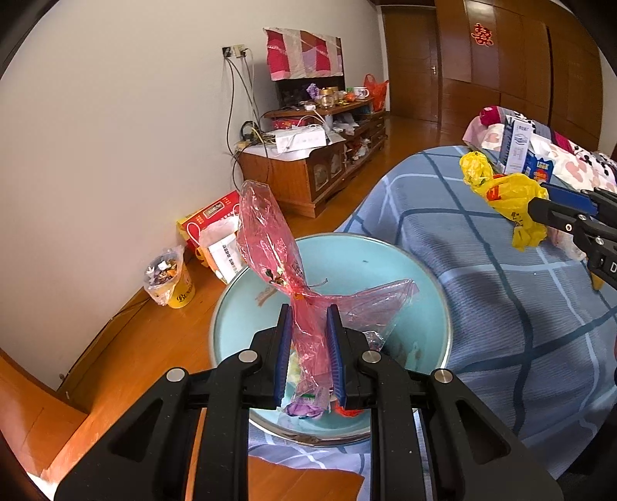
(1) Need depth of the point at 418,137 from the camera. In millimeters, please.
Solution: 2498 mm.
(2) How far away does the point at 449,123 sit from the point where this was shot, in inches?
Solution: 103.9 in.
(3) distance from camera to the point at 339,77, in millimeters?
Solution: 1615 mm.
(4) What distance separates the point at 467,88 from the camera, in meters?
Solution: 2.081 m.
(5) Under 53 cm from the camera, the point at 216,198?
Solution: No.
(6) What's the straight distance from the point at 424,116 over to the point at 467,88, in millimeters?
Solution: 1038 mm.
